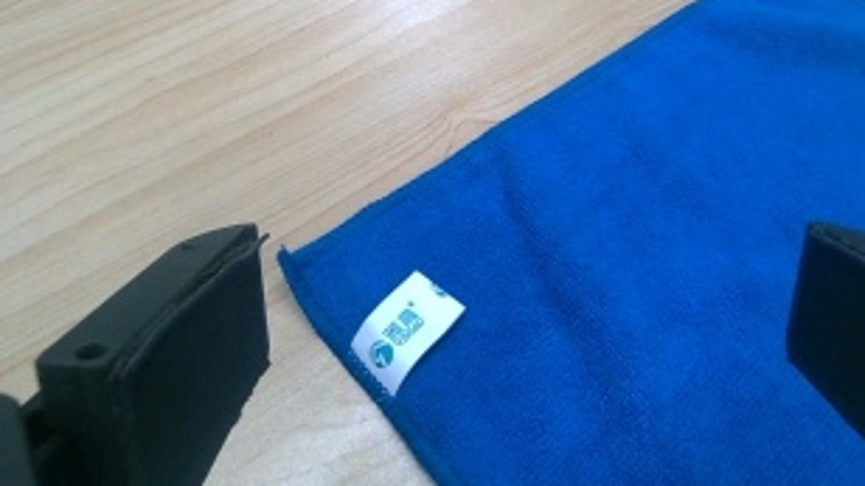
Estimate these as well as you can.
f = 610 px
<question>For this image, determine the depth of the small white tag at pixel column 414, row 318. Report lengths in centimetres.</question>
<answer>Roughly 18.4 cm.</answer>
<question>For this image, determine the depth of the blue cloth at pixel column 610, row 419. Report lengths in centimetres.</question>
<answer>Roughly 17.9 cm.</answer>
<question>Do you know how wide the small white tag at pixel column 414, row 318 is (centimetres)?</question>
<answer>The small white tag at pixel column 414, row 318: about 1.9 cm.</answer>
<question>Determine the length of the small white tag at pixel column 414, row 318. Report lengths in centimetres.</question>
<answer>I'd put the small white tag at pixel column 414, row 318 at 3.1 cm.</answer>
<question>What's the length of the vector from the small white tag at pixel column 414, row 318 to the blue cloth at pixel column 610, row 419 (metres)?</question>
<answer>Around 0.065 m, point to point.</answer>
